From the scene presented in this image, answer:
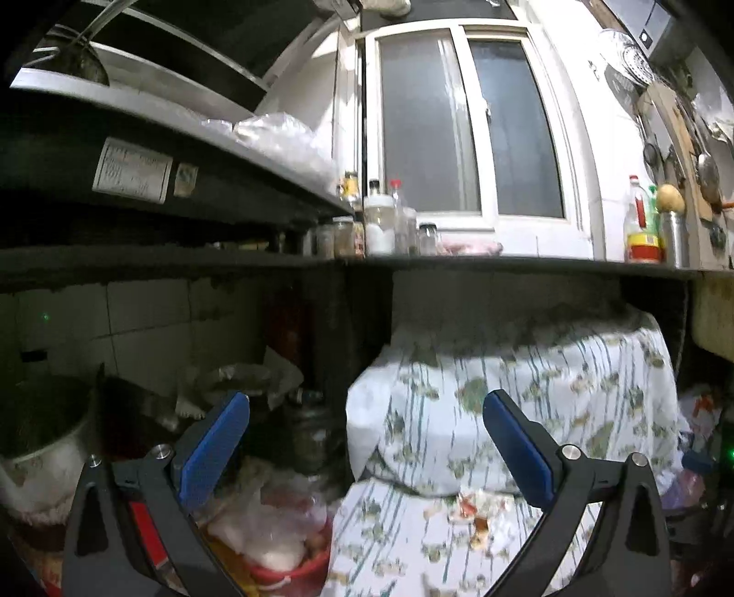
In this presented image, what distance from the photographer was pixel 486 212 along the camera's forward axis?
2.650 ft

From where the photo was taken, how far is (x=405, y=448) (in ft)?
1.539

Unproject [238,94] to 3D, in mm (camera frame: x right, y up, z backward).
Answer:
(-393, 660, -613)

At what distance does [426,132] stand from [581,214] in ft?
2.046

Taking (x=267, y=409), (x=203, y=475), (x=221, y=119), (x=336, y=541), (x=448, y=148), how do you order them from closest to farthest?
1. (x=203, y=475)
2. (x=336, y=541)
3. (x=267, y=409)
4. (x=221, y=119)
5. (x=448, y=148)

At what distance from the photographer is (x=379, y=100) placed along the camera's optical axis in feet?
2.922

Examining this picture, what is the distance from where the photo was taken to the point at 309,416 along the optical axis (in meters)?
0.475

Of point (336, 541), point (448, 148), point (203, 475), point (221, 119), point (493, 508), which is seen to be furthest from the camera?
point (448, 148)

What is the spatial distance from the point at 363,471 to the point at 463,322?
0.484 meters

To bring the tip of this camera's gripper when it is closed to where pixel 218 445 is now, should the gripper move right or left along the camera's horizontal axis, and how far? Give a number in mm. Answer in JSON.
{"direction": "left", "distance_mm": 51}

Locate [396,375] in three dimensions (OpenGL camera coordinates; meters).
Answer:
(0.059, -0.132, -0.549)

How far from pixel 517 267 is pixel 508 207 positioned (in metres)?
0.544

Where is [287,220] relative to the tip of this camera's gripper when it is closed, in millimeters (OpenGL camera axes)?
(-106, 154, -227)

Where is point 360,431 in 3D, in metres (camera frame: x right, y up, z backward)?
(-0.011, -0.219, -0.473)

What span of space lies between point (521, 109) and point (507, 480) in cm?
119.0

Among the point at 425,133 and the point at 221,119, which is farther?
the point at 425,133

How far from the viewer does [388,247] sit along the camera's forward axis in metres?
0.700

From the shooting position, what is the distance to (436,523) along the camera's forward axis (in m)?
0.389

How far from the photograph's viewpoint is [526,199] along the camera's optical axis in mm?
818

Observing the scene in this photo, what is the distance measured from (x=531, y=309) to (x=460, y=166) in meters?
0.546

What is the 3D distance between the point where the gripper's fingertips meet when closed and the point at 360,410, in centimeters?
38.7

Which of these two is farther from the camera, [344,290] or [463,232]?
[463,232]

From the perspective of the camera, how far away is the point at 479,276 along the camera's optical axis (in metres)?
0.750

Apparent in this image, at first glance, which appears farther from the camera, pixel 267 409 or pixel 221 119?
pixel 221 119

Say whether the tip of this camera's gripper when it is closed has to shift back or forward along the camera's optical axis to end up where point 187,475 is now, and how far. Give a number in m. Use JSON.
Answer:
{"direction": "back", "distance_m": 0.072}

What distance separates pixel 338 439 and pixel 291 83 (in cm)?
130.8

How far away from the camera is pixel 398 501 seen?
0.455 m
